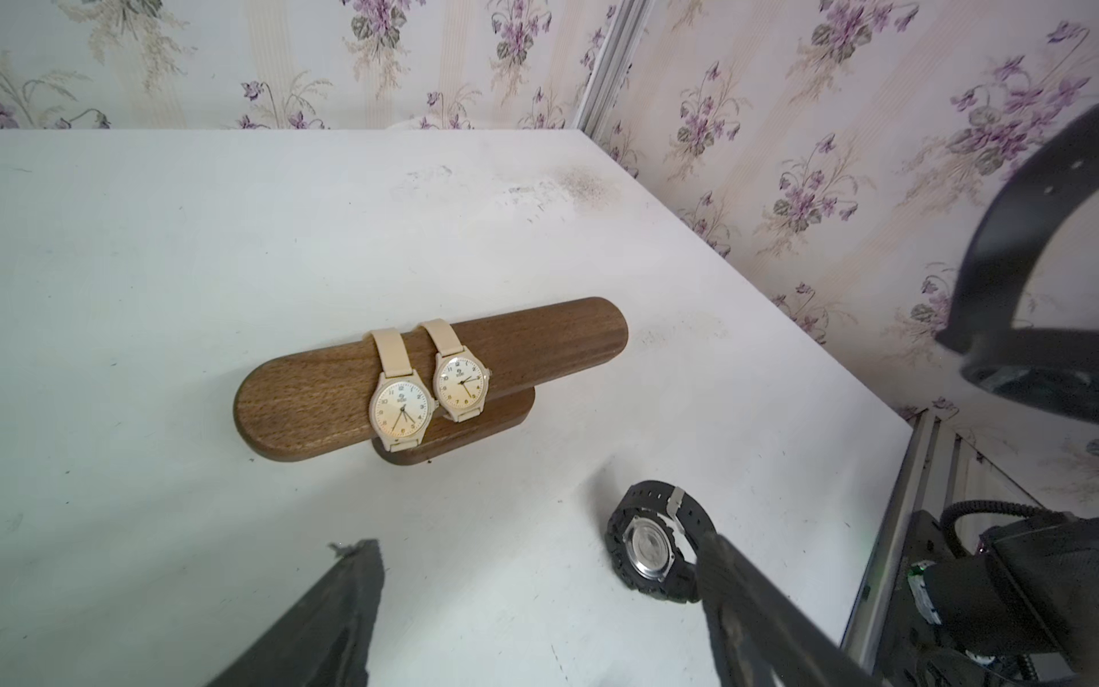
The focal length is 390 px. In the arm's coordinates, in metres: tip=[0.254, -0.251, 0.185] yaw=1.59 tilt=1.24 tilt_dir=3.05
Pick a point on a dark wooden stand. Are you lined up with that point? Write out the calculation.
Dark wooden stand: at (534, 339)
Where the gripper would land, going straight down: (447, 650)
Offset right in the image: about 0.023 m
Offset up in the image: about 0.154 m
Image right, in the arm's axes = (cos(yaw), sin(yaw)) = (cos(1.59), sin(1.59)) = (-0.019, 1.000)
Image up, in the arm's axes = (-sin(yaw), cos(yaw)) = (-1.000, -0.019)
Move = offset right * image right + offset up * image up = 0.023 * (-0.019, 1.000) + 0.154 * (-1.000, -0.019) = (-0.154, 0.020) m
New position = tip + move = (0.254, -0.251) + (-0.154, 0.020) = (0.100, -0.231) m
Distance to move = sqrt((-0.154)^2 + 0.020^2) = 0.155 m
Lined up (within 0.02 m)? 0.155 >= 0.02, so no
